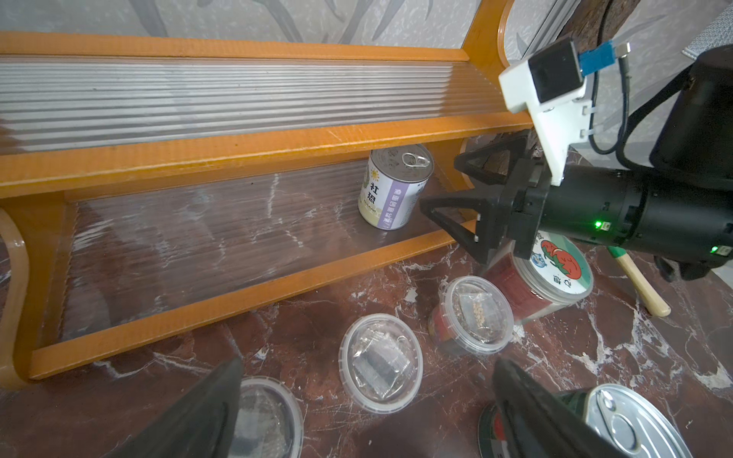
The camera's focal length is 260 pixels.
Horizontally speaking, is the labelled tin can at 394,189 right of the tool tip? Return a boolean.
true
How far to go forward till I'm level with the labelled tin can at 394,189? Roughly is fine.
21 cm more.
